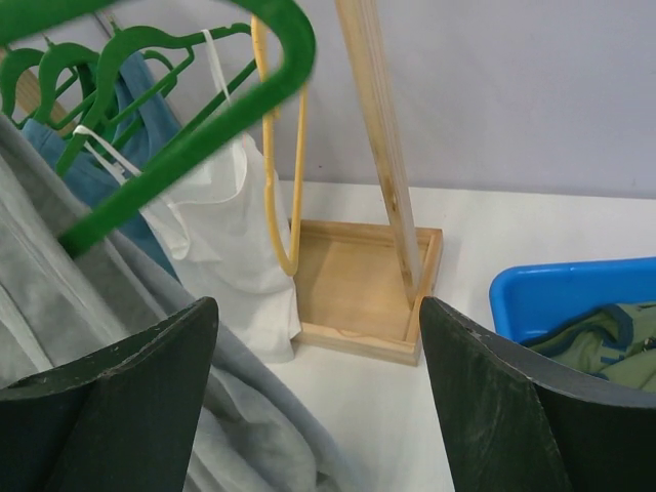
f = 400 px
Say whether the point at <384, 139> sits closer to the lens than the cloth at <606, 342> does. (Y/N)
Y

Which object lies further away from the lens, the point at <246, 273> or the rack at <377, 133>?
the point at <246, 273>

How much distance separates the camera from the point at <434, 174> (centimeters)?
~82.9 centimeters

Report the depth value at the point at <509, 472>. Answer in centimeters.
~7.9 centimeters

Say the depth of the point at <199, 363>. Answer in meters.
~0.126 meters

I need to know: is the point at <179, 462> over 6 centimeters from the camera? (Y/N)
Y

